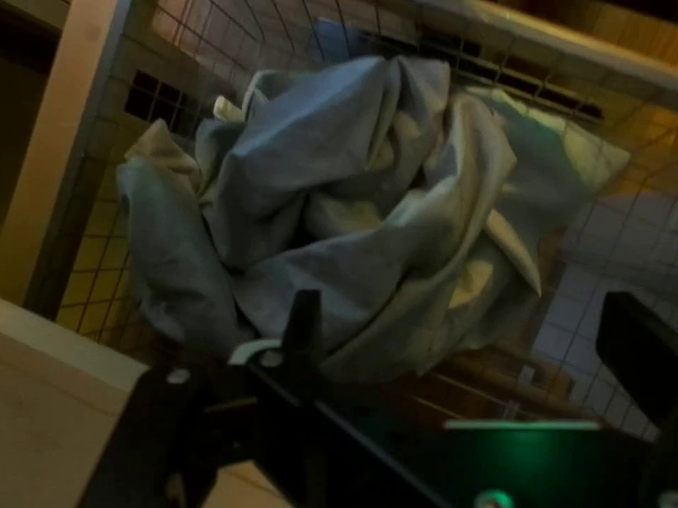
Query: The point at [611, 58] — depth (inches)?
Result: 13.5
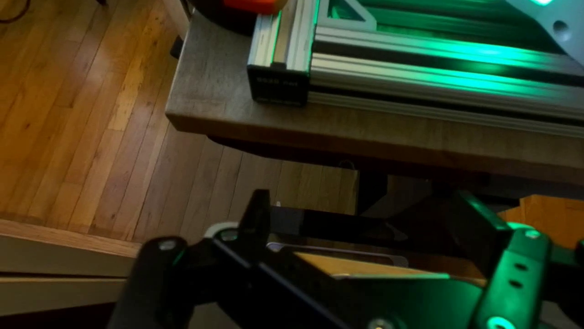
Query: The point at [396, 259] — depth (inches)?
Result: 36.0
